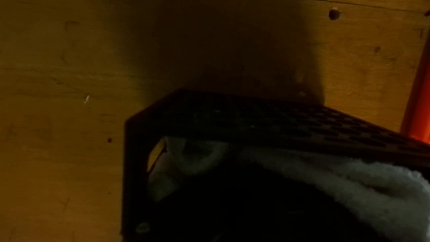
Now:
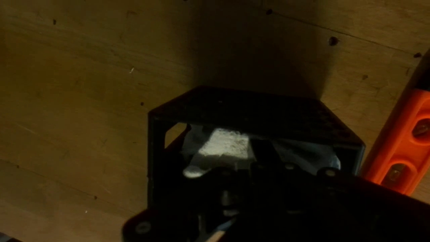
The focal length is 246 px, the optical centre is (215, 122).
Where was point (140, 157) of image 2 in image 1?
[120, 211]
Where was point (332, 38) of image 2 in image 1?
[332, 11]
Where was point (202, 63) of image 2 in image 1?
[180, 71]
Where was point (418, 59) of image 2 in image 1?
[429, 17]
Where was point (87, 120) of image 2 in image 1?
[36, 179]
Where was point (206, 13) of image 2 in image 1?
[173, 7]
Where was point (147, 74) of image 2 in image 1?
[110, 99]
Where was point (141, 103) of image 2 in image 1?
[109, 140]
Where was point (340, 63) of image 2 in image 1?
[346, 38]
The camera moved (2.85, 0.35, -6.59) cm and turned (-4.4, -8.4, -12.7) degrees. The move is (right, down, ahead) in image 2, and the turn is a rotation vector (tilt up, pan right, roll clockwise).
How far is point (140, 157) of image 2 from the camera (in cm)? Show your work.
Match in image 1: (120, 211)
Lens distortion: small
Without the rotation = (120, 211) rotated by (4.4, 8.4, 12.7) degrees = (147, 169)
Shift in y = 169 - 157 = 12 px
Pixels from centre = 169 - 122 = 47 px
Depth = (focal length * move down - pixels from centre * move ahead) / shift = (246 * 0.35 - 47 * (-6.59)) / 12 = (86.1 - (-309.73)) / 12 = 395.83 / 12 = 33.0 cm
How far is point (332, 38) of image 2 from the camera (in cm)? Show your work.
Match in image 1: (332, 11)
Lens distortion: small
Without the rotation = (332, 11) rotated by (4.4, 8.4, 12.7) degrees = (413, 12)
Shift in x = 413 - 332 = 81 px
Pixels from centre = 413 - 215 = 198 px
Depth = (focal length * move right - pixels from centre * move ahead) / shift = (246 * 2.85 - 198 * (-6.59)) / 81 = (701.1 - (-1304.82)) / 81 = 2005.92 / 81 = 24.8 cm
